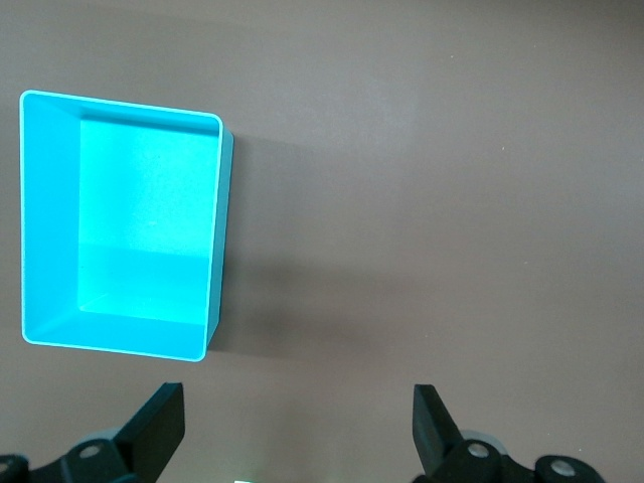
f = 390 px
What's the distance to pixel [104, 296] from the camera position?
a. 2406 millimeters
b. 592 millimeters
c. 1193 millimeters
b
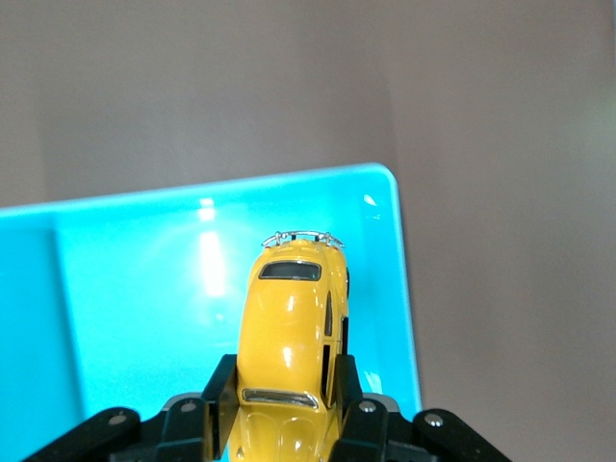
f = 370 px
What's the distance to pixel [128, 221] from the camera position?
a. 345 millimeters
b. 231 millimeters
a
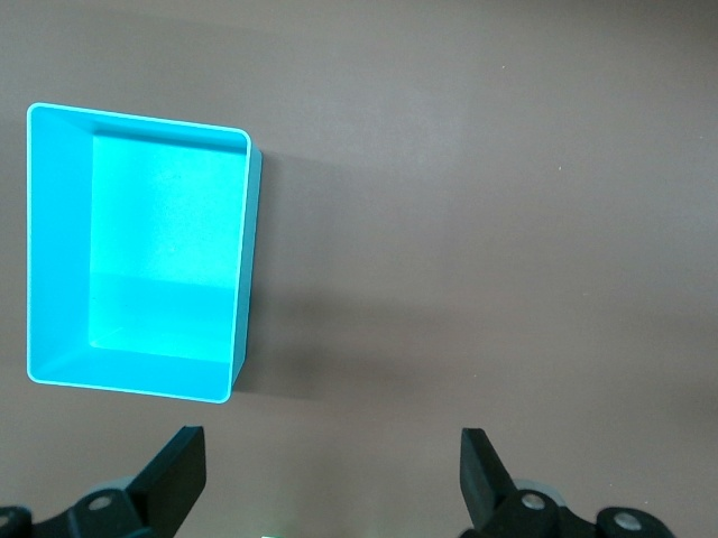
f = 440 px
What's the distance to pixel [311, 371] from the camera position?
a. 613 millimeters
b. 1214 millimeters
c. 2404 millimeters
a
